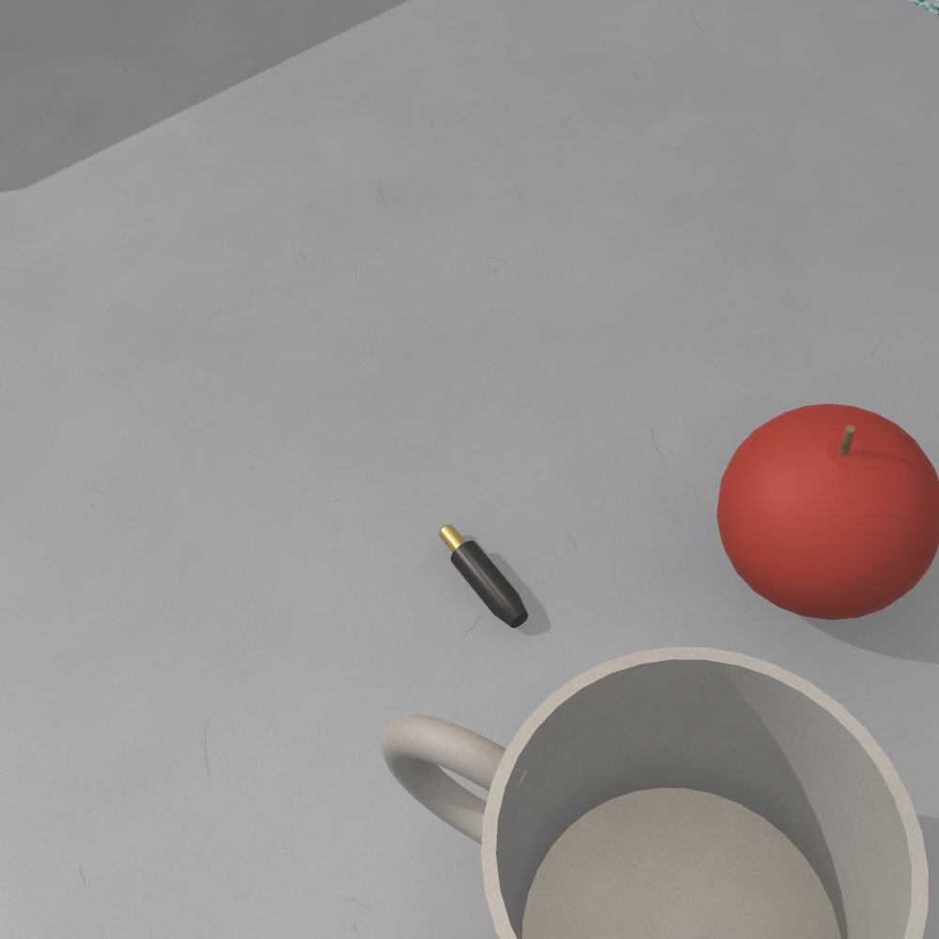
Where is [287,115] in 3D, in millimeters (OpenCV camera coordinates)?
(-82, -160, 509)

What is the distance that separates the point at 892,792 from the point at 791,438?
4.43 inches

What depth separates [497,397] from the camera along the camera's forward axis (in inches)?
15.72

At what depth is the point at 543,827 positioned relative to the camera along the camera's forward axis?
283 millimetres

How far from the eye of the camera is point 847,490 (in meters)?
0.296

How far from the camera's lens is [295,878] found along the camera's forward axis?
307 mm

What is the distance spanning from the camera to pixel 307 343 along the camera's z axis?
0.424 meters

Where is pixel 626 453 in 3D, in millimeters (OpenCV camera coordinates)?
(53, -6, 379)

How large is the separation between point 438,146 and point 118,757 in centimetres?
28.5

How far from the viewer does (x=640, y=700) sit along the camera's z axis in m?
0.260

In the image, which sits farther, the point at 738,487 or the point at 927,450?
the point at 927,450

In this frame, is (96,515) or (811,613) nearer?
(811,613)

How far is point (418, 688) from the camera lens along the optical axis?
33.6cm

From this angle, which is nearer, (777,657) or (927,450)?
(777,657)

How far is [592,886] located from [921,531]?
0.420 ft

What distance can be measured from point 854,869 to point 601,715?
6.8 centimetres

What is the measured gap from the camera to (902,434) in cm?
31.1
